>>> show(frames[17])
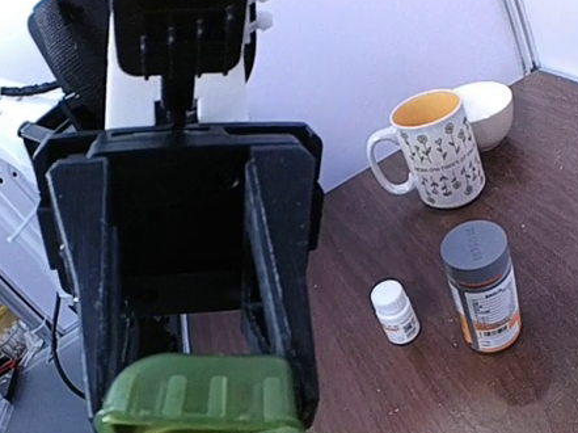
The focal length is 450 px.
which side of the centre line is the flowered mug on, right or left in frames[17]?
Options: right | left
right
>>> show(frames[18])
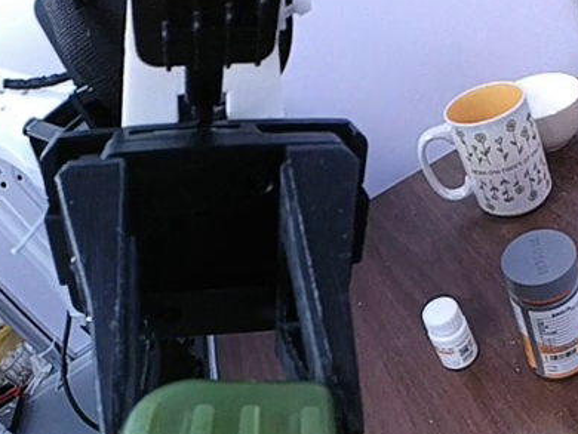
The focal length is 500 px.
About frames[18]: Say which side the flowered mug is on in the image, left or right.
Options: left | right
right
